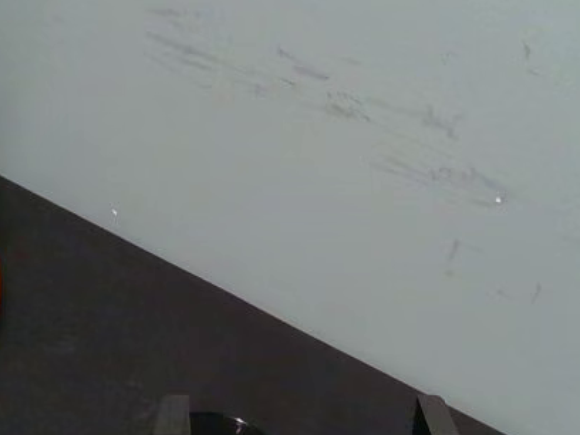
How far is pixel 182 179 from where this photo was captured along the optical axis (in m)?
0.441

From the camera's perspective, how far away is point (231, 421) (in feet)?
0.808

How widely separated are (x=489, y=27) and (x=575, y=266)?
0.169m

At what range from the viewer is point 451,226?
1.292 ft

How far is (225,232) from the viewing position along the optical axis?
1.457 ft

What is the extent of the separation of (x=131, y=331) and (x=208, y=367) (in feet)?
0.183

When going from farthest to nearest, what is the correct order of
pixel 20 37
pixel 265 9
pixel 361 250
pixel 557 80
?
1. pixel 20 37
2. pixel 361 250
3. pixel 265 9
4. pixel 557 80

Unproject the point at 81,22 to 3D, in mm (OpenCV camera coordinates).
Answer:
(-158, -148, 428)

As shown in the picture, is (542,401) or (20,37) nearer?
(542,401)

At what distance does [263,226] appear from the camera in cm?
43.3

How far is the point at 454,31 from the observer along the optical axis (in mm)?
359

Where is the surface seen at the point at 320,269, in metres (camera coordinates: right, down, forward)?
(0.023, 0.040, 0.429)

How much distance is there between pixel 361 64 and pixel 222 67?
100mm

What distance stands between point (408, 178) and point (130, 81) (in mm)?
221

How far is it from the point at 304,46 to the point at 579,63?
17.3cm

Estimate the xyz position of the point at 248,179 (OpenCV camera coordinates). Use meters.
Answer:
(-0.032, -0.028, 0.426)

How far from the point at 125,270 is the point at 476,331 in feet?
0.871

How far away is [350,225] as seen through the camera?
16.26 inches

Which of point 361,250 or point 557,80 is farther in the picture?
point 361,250

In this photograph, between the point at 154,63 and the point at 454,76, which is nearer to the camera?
the point at 454,76

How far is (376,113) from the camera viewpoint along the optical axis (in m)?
0.386

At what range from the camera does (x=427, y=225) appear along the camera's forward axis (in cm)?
39.8

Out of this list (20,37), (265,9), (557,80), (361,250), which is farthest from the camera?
(20,37)
